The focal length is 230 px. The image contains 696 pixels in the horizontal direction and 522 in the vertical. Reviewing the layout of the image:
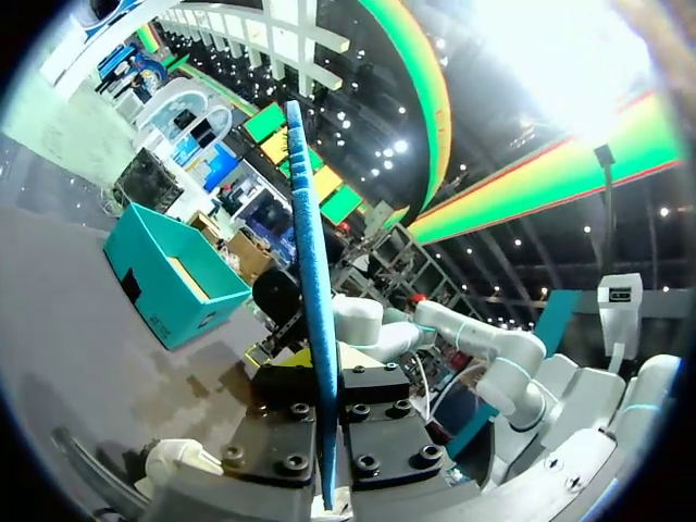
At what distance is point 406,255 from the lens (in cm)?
249.8

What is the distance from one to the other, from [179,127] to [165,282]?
5658mm

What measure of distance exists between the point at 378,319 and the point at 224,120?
21.977ft

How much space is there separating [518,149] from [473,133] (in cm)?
98.8

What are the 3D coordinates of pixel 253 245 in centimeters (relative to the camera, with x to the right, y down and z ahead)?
(-122.7, -21.6, 309.9)

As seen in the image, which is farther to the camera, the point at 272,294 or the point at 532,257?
the point at 532,257

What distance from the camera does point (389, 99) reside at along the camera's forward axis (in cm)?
415.8

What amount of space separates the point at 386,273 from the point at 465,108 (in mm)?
3581

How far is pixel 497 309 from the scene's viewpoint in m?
6.502

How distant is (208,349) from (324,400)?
53.0 cm

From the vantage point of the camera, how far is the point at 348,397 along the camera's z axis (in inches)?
2.72

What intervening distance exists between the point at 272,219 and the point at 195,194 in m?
2.213

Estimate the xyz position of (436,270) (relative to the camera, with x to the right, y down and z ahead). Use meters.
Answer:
(1.130, 0.115, 2.556)

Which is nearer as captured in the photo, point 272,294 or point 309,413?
point 309,413

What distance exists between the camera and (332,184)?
6.483 meters

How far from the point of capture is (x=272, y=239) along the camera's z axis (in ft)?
19.064

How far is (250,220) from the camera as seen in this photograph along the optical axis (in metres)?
5.761

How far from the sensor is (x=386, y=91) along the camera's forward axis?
4.033 meters

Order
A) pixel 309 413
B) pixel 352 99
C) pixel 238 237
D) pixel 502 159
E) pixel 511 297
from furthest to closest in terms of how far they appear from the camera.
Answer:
1. pixel 511 297
2. pixel 352 99
3. pixel 502 159
4. pixel 238 237
5. pixel 309 413

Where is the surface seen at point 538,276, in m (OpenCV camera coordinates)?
(5.089, 0.419, 4.278)

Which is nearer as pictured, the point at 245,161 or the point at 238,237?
the point at 238,237

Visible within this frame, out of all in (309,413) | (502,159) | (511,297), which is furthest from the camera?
(511,297)

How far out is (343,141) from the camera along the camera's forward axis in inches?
257.04
